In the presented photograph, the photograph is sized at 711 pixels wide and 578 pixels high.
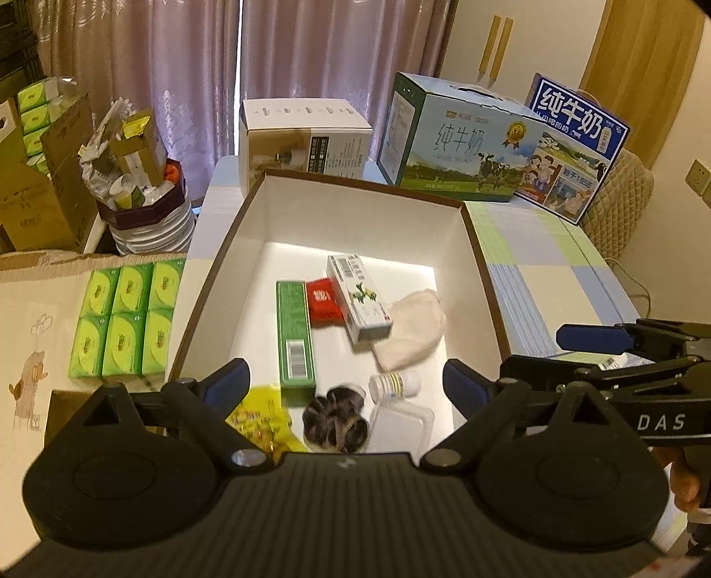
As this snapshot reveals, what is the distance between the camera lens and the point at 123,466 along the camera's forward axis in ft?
0.151

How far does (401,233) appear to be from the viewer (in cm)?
40.2

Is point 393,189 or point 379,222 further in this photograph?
point 379,222

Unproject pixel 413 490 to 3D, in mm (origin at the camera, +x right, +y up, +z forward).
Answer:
(12, -37, 50)

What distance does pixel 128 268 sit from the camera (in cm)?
56.9

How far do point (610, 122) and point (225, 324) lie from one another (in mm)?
732

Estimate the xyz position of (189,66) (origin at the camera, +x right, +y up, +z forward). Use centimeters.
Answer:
(-63.1, 85.9, 100.8)

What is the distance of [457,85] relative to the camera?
0.467 metres

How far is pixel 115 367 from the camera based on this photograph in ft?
1.413

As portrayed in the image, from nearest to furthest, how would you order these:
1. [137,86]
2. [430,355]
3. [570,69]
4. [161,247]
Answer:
1. [430,355]
2. [570,69]
3. [161,247]
4. [137,86]

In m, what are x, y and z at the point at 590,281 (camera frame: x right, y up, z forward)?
(0.450, -0.001, 0.492)

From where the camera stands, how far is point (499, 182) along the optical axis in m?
0.561

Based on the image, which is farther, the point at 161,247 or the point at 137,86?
the point at 137,86

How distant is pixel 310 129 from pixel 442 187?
10.20 inches

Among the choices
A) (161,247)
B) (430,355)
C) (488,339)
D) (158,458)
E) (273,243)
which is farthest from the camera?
(161,247)

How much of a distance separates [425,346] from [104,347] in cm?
51.5

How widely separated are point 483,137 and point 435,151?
91 mm

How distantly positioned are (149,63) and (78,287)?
0.960 meters

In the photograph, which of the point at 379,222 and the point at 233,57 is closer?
the point at 379,222

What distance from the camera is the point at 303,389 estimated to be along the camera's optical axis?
25.7cm

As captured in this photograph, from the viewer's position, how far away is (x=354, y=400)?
26.6 cm

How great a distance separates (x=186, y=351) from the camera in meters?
0.199

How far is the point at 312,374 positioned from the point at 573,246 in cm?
59.0
